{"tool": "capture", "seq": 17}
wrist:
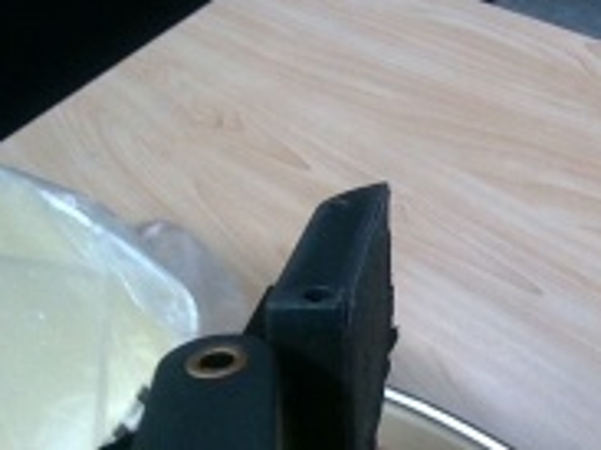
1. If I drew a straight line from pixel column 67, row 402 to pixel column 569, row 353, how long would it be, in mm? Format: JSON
{"value_mm": 211}
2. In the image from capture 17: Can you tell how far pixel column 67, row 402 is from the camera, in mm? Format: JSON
{"value_mm": 230}
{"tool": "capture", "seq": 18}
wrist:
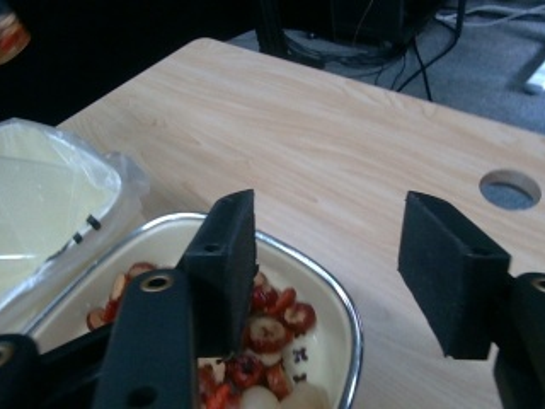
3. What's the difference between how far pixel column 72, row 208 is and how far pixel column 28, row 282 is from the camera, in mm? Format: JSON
{"value_mm": 51}
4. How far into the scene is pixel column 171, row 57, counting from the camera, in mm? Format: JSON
{"value_mm": 625}
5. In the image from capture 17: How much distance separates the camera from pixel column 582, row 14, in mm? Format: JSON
{"value_mm": 1450}
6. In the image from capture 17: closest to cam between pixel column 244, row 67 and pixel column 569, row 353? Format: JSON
{"value": "pixel column 569, row 353"}
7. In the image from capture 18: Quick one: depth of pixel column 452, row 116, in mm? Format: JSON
{"value_mm": 395}
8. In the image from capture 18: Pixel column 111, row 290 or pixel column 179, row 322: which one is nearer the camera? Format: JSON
{"value": "pixel column 179, row 322"}
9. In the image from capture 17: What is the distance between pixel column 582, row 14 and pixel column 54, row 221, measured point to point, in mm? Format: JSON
{"value_mm": 1446}
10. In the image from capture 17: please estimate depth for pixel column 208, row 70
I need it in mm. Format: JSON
{"value_mm": 568}
